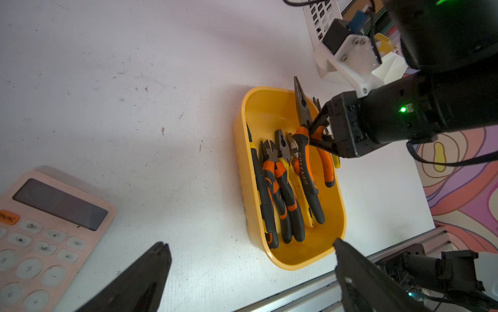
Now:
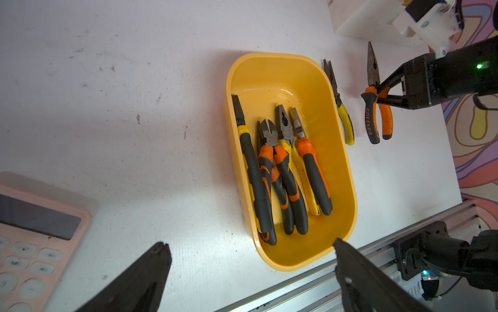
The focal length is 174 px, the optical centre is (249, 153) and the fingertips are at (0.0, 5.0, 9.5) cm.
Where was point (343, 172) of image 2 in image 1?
[332, 190]
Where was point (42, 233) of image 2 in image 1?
[73, 222]
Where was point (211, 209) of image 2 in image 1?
[219, 215]
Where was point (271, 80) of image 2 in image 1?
[273, 109]
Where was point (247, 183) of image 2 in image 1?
[256, 188]
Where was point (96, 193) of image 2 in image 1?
[120, 191]
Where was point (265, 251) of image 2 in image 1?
[271, 250]
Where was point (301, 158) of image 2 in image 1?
[297, 175]
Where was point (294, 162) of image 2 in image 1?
[291, 178]
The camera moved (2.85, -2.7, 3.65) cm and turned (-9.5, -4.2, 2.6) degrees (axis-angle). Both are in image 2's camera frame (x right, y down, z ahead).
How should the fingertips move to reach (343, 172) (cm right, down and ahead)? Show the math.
Match in image 1: (332, 190)
Lens distortion: small, but non-square pixels can throw off triangulation
Depth by eye: about 25.7 cm
Right of the camera = (x - centre x) * depth / focal length = (343 - 249) * 25.7 / 174 = 13.9 cm
Down from the camera = (y - centre y) * depth / focal length = (172 - 153) * 25.7 / 174 = 2.8 cm
From the fingertips = (right, down, depth) - fingertips = (13.9, 2.8, 25.7) - (0.0, 5.0, 9.5) = (13.9, -2.2, 16.2) cm
Between the fingers? no
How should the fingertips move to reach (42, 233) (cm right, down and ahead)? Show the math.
Match in image 1: (73, 222)
Lens distortion: small
With the camera's turn undone = (73, 222) rotated by (9.5, 4.2, -2.6) degrees = (107, 194)
Parallax in x = 107 - 42 = 65 px
Pixels from centre = 107 - 249 = -142 px
Depth = (focal length * move right - pixels from centre * move ahead) / parallax = (174 * 2.85 - (-142) * 3.65) / 65 = (495.9 - (-518.3)) / 65 = 1014.2 / 65 = 15.6 cm
Right of the camera: about -18.5 cm
Down from the camera: about 6.6 cm
From the fingertips = (right, down, depth) - fingertips = (-18.5, 6.6, 15.6) - (0.0, 5.0, 9.5) = (-18.5, 1.6, 6.1) cm
Between the fingers? no
